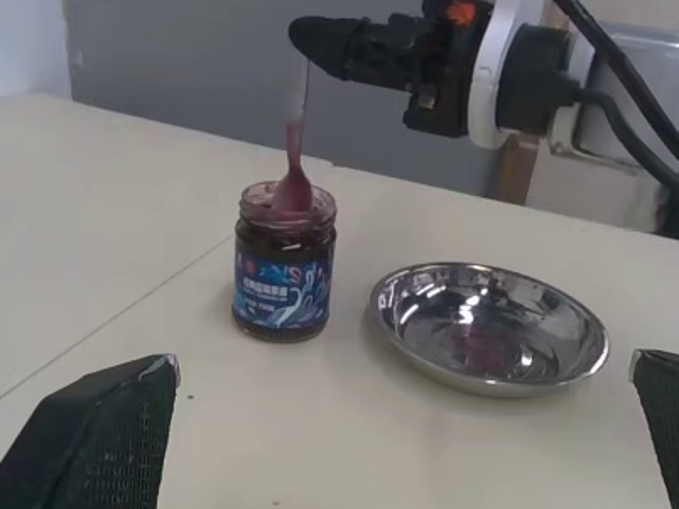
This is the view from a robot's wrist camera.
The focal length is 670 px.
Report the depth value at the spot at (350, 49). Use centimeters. ~32.2 centimeters
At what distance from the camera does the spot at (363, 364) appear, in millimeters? ~368 millimeters
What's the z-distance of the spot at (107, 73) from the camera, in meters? ~0.866 meters
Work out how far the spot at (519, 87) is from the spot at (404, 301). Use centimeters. ~16.3 centimeters
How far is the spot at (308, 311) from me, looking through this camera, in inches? ~14.7 inches
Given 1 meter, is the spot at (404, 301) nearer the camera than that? yes
